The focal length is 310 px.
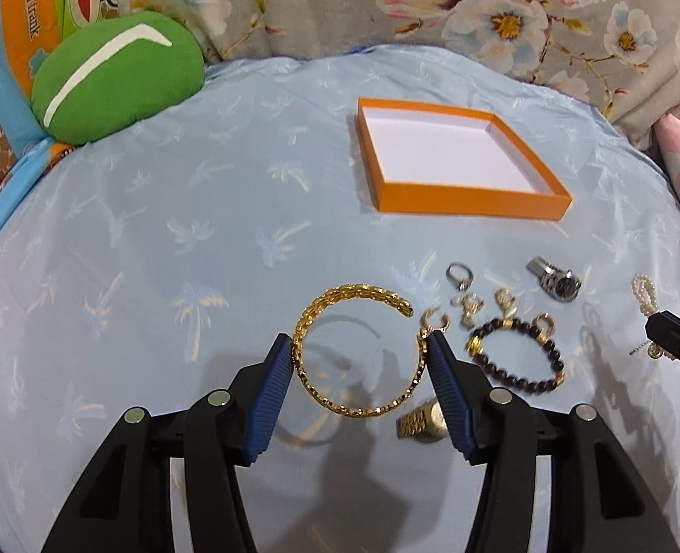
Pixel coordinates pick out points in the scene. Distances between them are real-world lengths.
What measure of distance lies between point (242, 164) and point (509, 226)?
0.270 metres

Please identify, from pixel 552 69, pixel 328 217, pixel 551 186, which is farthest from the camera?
pixel 552 69

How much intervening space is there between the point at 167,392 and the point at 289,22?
600 mm

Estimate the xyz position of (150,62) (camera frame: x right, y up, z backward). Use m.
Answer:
(-0.340, 0.360, -0.354)

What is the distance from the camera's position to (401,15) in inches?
15.64

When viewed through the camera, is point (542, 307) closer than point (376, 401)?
No

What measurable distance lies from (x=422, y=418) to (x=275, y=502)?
0.285 feet

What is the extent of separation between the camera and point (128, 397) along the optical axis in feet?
0.465

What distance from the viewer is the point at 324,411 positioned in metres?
0.151

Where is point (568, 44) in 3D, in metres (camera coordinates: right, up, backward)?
(0.460, 0.466, -0.347)

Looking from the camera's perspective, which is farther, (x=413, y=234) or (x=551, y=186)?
(x=551, y=186)

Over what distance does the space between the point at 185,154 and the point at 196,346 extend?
245 mm

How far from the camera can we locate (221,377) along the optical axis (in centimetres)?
15.8

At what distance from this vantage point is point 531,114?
1.321 feet

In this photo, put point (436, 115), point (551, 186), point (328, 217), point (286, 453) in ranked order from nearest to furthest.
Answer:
point (286, 453)
point (328, 217)
point (551, 186)
point (436, 115)

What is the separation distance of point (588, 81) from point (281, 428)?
2.672 feet

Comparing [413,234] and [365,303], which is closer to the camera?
[365,303]

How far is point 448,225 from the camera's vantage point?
24.4 centimetres

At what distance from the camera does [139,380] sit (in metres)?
0.150

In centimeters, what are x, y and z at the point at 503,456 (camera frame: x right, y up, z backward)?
(3.5, -4.0, -5.1)

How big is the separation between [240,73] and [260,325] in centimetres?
46.9

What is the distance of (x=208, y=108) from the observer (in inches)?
14.98

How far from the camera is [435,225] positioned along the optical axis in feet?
0.795
